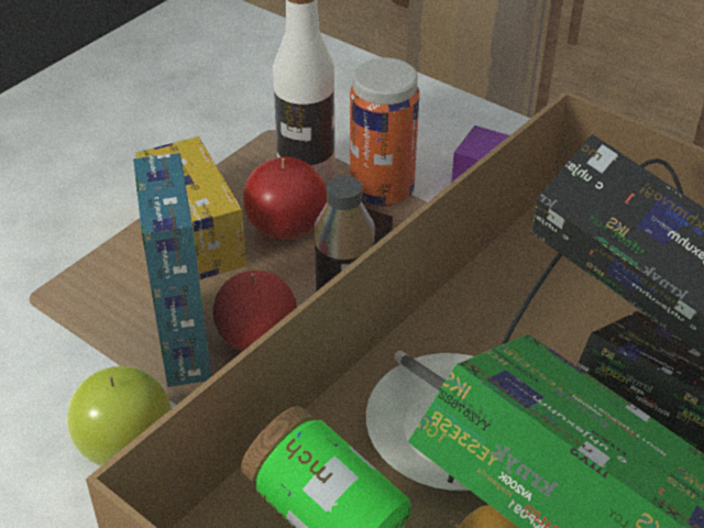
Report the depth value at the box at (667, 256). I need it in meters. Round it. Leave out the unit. 0.81
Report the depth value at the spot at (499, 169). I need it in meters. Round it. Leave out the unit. 1.01
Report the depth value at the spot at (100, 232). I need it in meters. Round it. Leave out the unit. 1.09
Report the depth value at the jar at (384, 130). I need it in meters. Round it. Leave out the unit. 1.05
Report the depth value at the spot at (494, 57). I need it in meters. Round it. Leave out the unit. 2.26
